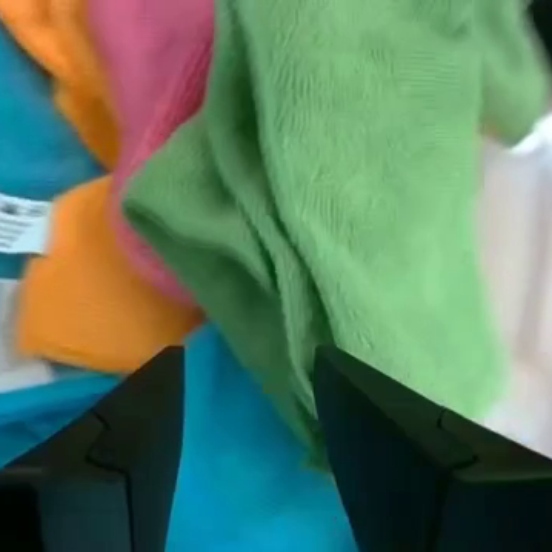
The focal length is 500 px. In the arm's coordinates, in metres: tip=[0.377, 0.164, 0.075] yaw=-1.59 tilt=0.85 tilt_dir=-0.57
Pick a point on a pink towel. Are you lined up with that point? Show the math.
Pink towel: pixel (149, 33)
Going straight down, the gripper lands at: (115, 400)
Offset right in the image ≈ -0.018 m, ignoring height (the point only appears right of the landing spot because of the viewpoint)
Offset up in the image ≈ 0.109 m
Image right, in the arm's axes = (cos(yaw), sin(yaw)) = (cos(-1.59), sin(-1.59)) = (-0.019, -1.000)
Image up, in the arm's axes = (-sin(yaw), cos(yaw)) = (1.000, -0.019)
Move = offset right · image right + offset up · image up = -0.018 · (-0.019, -1.000) + 0.109 · (1.000, -0.019) = (0.109, 0.016) m
Goal = tip + move = (0.377, 0.164) + (0.109, 0.016) = (0.486, 0.180) m
Distance to move = √(0.109² + 0.016²) = 0.110 m
Lined up (within 0.02 m)? 0.110 ≥ 0.02, so no
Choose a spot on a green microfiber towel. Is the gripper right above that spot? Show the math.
Green microfiber towel: pixel (300, 197)
Going straight down, the gripper lands at: (115, 400)
Offset right in the image ≈ 0.015 m
Offset up in the image ≈ 0.045 m
Image right, in the arm's axes = (cos(yaw), sin(yaw)) = (cos(-1.59), sin(-1.59)) = (-0.019, -1.000)
Image up, in the arm's axes = (-sin(yaw), cos(yaw)) = (1.000, -0.019)
Move = offset right · image right + offset up · image up = 0.015 · (-0.019, -1.000) + 0.045 · (1.000, -0.019) = (0.045, -0.016) m
Goal = tip + move = (0.377, 0.164) + (0.045, -0.016) = (0.422, 0.148) m
Distance to move = √(0.045² + (-0.016)²) = 0.048 m
Lined up (within 0.02 m)? 0.048 ≥ 0.02, so no
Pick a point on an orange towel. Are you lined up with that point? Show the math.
Orange towel: pixel (99, 320)
Going straight down, the gripper lands at: (115, 400)
Offset right in the image ≈ -0.016 m
Offset up in the image ≈ 0.022 m
Image right, in the arm's axes = (cos(yaw), sin(yaw)) = (cos(-1.59), sin(-1.59)) = (-0.019, -1.000)
Image up, in the arm's axes = (-sin(yaw), cos(yaw)) = (1.000, -0.019)
Move = offset right · image right + offset up · image up = -0.016 · (-0.019, -1.000) + 0.022 · (1.000, -0.019) = (0.022, 0.016) m
Goal = tip + move = (0.377, 0.164) + (0.022, 0.016) = (0.399, 0.180) m
Distance to move = √(0.022² + 0.016²) = 0.027 m
Lined up (within 0.02 m)? 0.027 ≥ 0.02, so no
